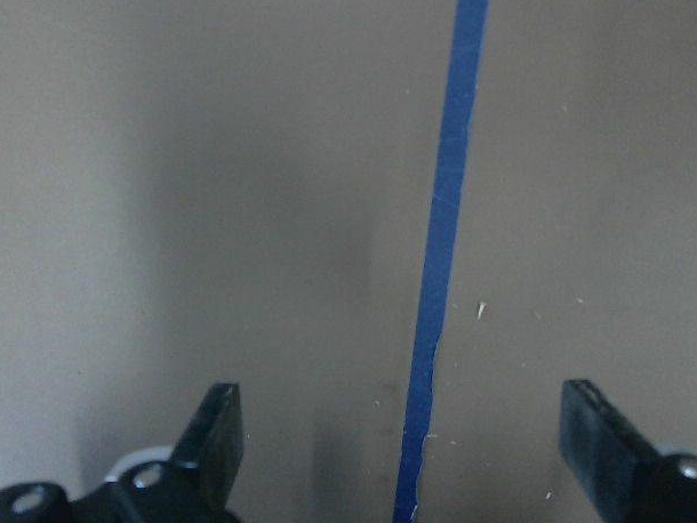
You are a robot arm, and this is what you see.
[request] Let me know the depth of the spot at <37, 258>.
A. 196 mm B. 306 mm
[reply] A
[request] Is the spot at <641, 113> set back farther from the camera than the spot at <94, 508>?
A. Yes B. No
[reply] A
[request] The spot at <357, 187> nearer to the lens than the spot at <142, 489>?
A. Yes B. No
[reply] B
